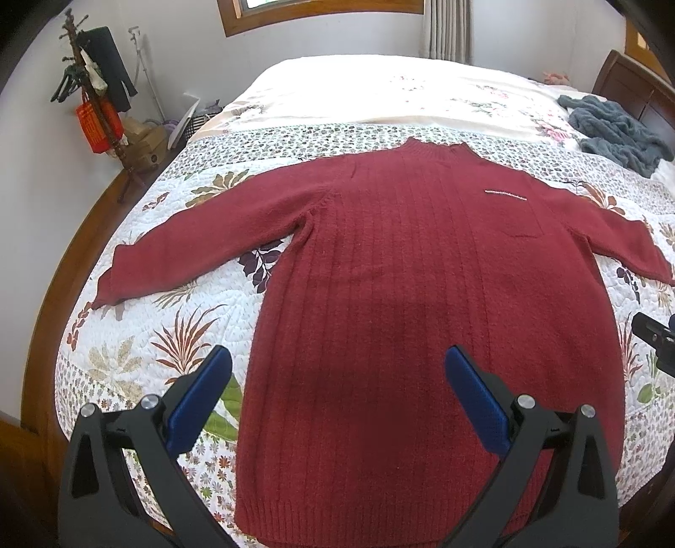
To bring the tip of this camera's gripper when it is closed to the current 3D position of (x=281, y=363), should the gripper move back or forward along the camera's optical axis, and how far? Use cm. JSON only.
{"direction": "forward", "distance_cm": 9.0}

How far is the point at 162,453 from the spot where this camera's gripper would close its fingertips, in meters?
0.099

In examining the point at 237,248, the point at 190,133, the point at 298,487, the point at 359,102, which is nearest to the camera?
the point at 298,487

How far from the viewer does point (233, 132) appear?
58.1cm

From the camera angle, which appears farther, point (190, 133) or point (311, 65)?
point (190, 133)

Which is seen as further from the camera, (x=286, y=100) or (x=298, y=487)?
(x=286, y=100)

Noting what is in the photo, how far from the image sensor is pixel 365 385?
0.711ft

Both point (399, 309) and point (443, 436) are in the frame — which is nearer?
point (443, 436)

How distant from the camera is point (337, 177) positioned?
389mm

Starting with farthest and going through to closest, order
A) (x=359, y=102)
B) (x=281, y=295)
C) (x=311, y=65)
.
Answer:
(x=311, y=65) → (x=359, y=102) → (x=281, y=295)

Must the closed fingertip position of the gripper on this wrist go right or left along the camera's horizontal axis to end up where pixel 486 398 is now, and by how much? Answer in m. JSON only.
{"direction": "right", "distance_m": 0.051}

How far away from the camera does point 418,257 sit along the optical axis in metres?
0.290

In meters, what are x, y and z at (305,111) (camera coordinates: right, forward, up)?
(-0.094, 0.619, 0.466)

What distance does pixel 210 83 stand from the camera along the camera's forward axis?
1.473 m

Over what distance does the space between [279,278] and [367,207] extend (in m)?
0.160

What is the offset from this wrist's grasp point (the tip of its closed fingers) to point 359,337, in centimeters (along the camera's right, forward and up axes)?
(1.9, 11.1, -2.3)

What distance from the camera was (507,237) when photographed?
299mm

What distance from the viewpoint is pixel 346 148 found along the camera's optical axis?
0.472 meters

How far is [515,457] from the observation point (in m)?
0.043

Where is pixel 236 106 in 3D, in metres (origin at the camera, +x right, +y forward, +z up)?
(-0.361, 0.718, 0.600)

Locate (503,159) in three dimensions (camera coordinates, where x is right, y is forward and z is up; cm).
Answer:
(35.6, 43.5, 25.5)

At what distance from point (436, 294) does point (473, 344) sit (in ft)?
0.220

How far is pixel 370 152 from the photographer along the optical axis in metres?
0.437

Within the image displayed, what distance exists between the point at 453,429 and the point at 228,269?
31.0cm

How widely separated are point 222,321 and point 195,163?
45.7 centimetres

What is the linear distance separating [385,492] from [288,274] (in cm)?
23.6

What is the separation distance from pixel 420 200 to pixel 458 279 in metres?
0.136
